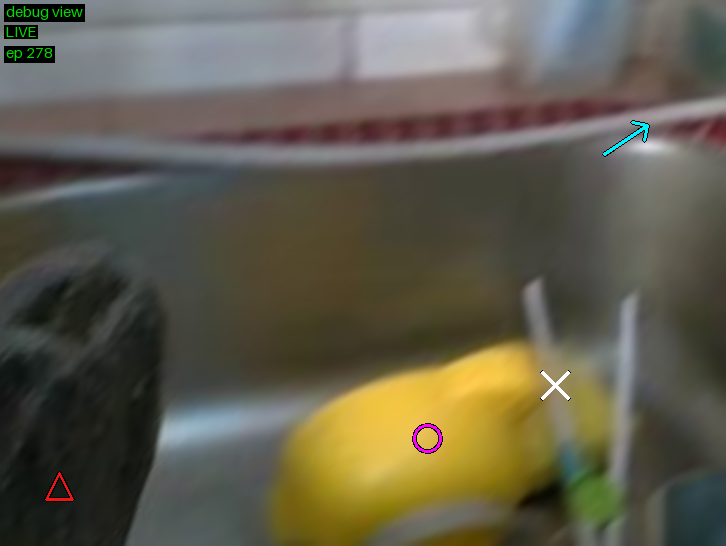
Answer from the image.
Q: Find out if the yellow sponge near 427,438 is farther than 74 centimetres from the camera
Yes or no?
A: no
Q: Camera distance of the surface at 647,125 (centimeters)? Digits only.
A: 53.7
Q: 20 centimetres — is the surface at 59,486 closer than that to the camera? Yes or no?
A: yes
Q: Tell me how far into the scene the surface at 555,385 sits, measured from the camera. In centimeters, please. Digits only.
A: 53.9
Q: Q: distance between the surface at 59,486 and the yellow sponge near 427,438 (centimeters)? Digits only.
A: 35.3
